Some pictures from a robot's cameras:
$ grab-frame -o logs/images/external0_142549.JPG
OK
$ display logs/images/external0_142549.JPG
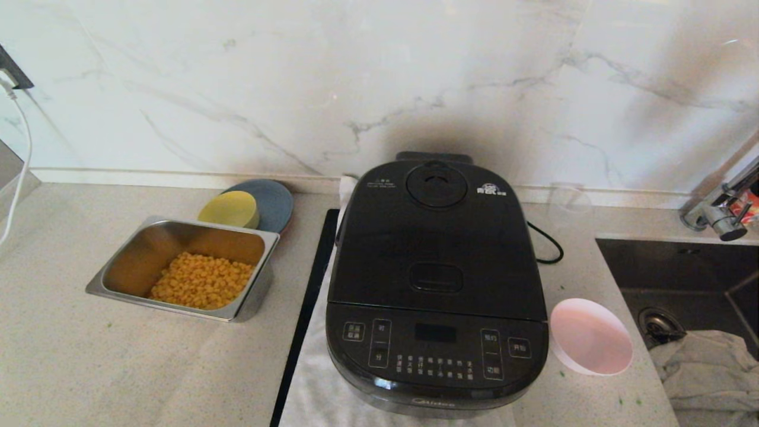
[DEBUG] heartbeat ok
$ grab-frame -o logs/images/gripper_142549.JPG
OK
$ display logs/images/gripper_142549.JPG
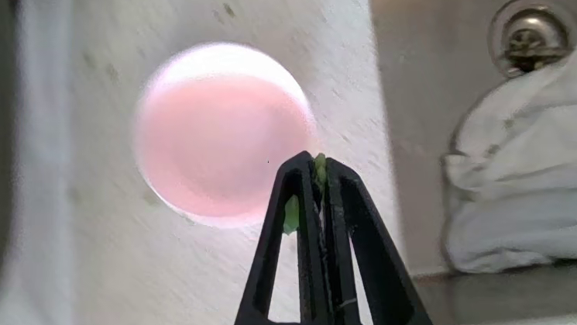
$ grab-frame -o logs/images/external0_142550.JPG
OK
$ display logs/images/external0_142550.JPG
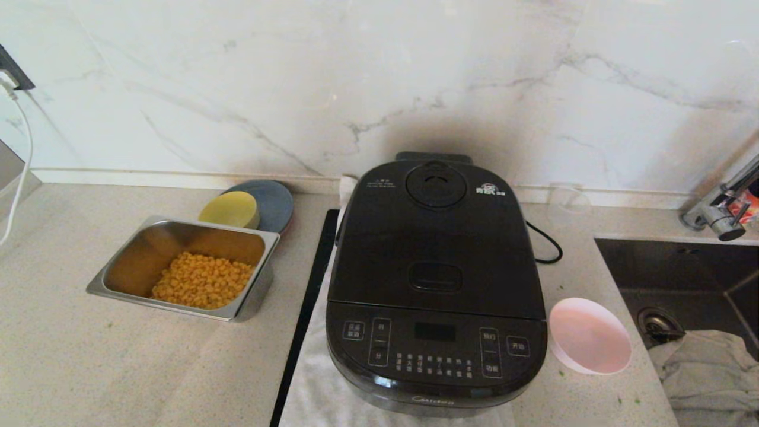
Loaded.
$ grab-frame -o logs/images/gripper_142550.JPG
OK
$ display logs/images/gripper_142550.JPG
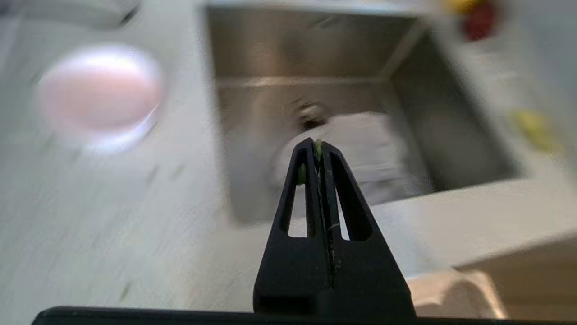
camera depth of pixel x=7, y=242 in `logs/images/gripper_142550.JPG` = 299mm
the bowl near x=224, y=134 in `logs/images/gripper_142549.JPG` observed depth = 388mm
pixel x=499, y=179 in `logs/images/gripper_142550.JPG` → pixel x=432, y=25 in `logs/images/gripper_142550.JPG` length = 352mm
